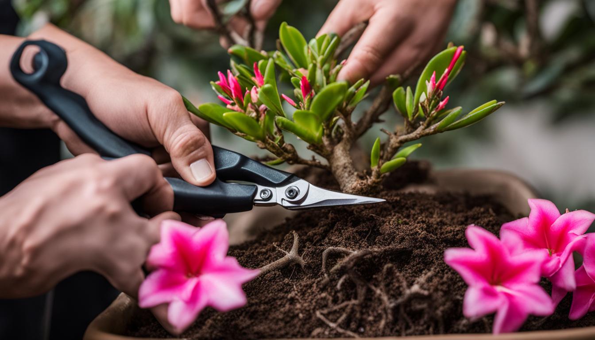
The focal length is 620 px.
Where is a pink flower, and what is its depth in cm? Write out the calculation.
Pixel: (193, 272)
Opposite edges: (138, 293), (233, 258)
Size in pixels = √((233 - 138)² + (293 - 258)²) = 101 px
Real size ≈ 4.9 cm
Distance = focal length × real size / size in pixels = 620 × 4.9 / 101 = 30.1 cm
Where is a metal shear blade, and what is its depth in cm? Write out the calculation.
Pixel: (306, 196)
Opposite edges: (256, 194), (385, 200)
Size in pixels = √((385 - 256)² + (200 - 194)²) = 129 px
Real size ≈ 7.6 cm
Distance = focal length × real size / size in pixels = 620 × 7.6 / 129 = 36.5 cm
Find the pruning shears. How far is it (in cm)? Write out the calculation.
Pixel: (183, 191)
Opposite edges: (13, 75), (382, 200)
Size in pixels = √((382 - 13)² + (200 - 75)²) = 390 px
Real size ≈ 23.5 cm
Distance = focal length × real size / size in pixels = 620 × 23.5 / 390 = 37.4 cm
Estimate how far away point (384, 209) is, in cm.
38.7
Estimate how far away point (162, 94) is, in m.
0.396
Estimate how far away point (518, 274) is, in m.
0.303
